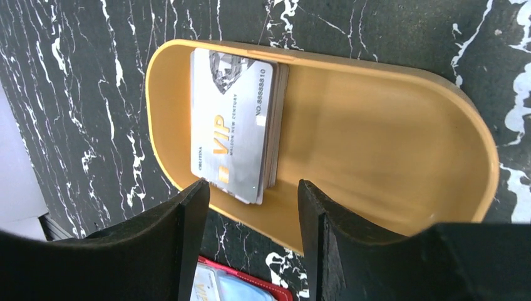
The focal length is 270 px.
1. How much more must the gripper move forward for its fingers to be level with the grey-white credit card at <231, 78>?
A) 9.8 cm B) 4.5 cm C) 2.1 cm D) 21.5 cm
B)
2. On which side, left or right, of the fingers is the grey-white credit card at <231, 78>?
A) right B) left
B)
